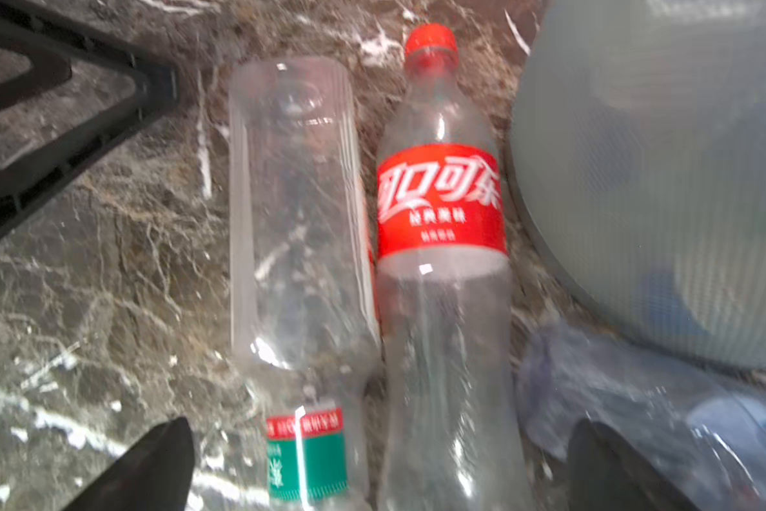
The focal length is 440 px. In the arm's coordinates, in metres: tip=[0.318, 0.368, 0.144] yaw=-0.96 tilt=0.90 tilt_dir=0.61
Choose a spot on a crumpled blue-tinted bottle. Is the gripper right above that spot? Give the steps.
Crumpled blue-tinted bottle: pixel (701, 435)
Spot straight below the gripper: (372, 430)
Error right in the image ≈ 0.125 m
Error up in the image ≈ -0.002 m
Image right, in the arm's axes = (cos(yaw), sin(yaw)) = (cos(-0.96), sin(-0.96)) = (0.574, -0.819)
Image up, in the arm's axes = (-sin(yaw), cos(yaw)) = (0.819, 0.574)
Move = error right · image right + error up · image up = 0.125 · (0.574, -0.819) + (-0.002) · (0.819, 0.574) = (0.070, -0.104) m
New position = tip + move = (0.318, 0.368) + (0.070, -0.104) = (0.388, 0.264) m
Length of the move = √(0.070² + (-0.104)²) = 0.125 m
Lined up (within 0.02 m)? 0.125 ≥ 0.02, so no
